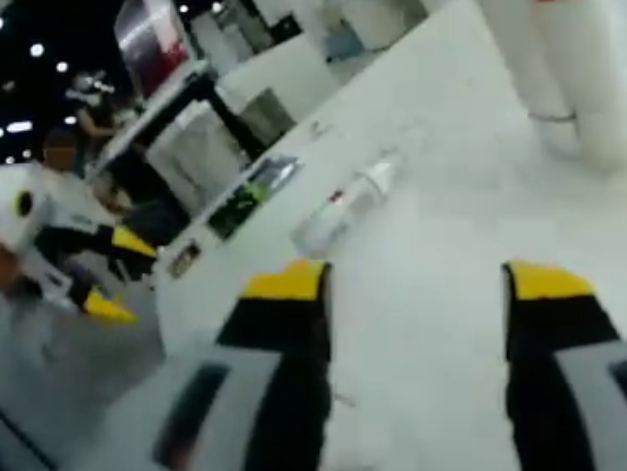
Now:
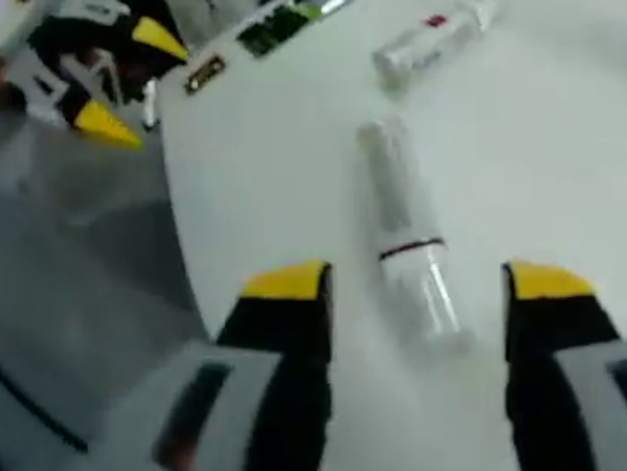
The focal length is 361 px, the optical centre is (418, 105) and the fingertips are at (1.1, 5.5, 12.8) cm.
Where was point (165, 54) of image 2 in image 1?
[140, 254]
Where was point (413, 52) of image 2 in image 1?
[322, 229]
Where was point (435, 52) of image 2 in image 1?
[341, 225]
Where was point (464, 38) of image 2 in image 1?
[365, 207]
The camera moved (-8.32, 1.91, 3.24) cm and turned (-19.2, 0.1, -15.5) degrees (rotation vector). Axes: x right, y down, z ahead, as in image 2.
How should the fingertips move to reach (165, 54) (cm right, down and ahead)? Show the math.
Same point in image 1: (140, 254)
Lens distortion: too large to triangulate
Estimated depth ≈ 21.2 cm
Right of the camera ≈ -18.2 cm
Down from the camera ≈ -3.7 cm
Offset = (right, down, depth) - fingertips = (-18.2, -3.7, 21.2) - (1.1, 5.5, 12.8) = (-19.3, -9.2, 8.4) cm
Between the fingers? no
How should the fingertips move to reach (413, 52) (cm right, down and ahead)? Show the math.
Same point in image 1: (322, 229)
Lens distortion: too large to triangulate
Estimated depth ≈ 24.5 cm
Right of the camera = (x - centre x) · depth / focal length = (413 - 418) · 24.5 / 361 = -0.3 cm
Down from the camera = (y - centre y) · depth / focal length = (52 - 105) · 24.5 / 361 = -3.6 cm
Offset = (right, down, depth) - fingertips = (-0.3, -3.6, 24.5) - (1.1, 5.5, 12.8) = (-1.4, -9.1, 11.7) cm
Between the fingers? no
